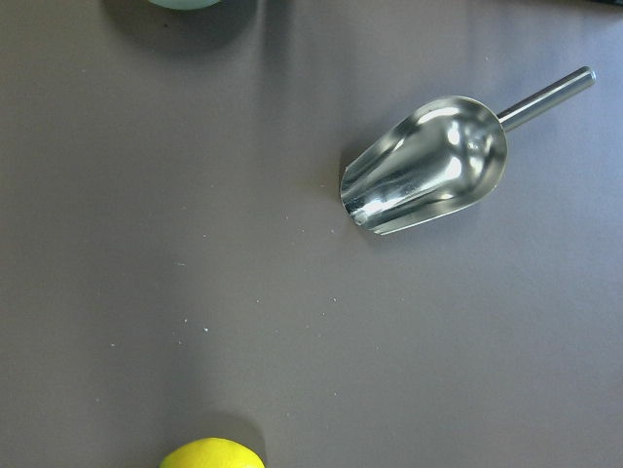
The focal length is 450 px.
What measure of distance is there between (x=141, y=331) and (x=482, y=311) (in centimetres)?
31.2

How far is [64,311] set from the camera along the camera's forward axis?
15.03 inches

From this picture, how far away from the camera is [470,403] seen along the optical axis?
42.5 cm

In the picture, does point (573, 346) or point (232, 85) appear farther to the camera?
point (573, 346)

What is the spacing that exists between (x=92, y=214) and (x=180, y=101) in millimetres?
123

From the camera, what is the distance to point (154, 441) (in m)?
0.390

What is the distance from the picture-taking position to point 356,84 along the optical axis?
414 mm

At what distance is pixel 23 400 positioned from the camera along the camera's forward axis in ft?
1.238

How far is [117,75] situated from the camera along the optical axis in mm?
388

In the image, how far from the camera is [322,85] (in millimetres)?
410

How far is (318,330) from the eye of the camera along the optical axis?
0.408 metres

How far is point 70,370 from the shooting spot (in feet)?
1.254

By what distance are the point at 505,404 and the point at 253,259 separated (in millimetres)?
276

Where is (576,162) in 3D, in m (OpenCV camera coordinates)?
(0.259, -0.069, 0.440)

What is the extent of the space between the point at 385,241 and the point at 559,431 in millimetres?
253

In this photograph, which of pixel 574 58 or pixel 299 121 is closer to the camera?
pixel 299 121

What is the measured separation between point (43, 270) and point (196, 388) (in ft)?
0.538

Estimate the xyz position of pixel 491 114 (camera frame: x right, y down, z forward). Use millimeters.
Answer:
(153, -101, 386)

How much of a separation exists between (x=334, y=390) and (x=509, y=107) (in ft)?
1.029

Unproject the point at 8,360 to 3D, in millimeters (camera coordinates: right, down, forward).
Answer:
(-255, 107, 376)

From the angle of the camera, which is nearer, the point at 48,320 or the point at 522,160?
the point at 48,320
